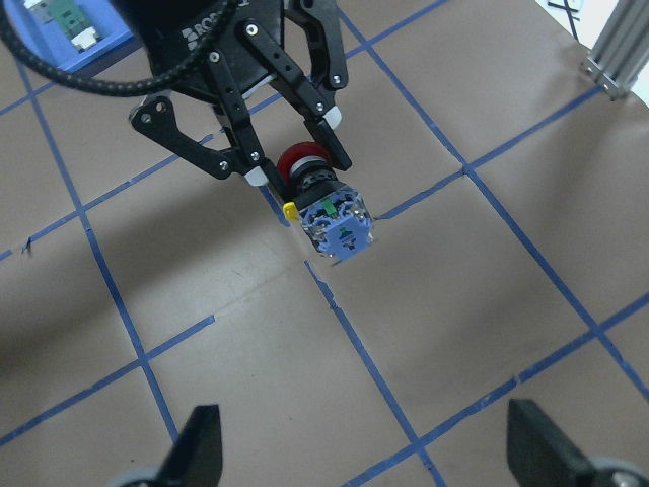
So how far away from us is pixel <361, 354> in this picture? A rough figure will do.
22 inches
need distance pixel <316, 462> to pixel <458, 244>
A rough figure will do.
12 inches
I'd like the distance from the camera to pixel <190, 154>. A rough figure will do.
11 inches
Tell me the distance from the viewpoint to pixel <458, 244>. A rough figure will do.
23 inches
